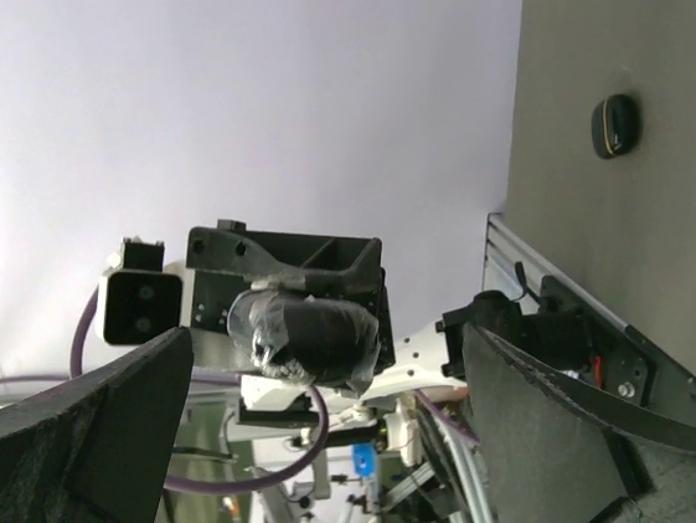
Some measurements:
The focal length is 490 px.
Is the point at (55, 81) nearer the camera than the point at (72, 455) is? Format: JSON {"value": false}
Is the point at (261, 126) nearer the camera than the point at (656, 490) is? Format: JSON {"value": false}
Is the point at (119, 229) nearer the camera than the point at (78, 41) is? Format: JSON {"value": false}
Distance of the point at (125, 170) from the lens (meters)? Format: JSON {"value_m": 0.708}
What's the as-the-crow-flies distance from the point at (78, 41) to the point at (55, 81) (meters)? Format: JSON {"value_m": 0.064}
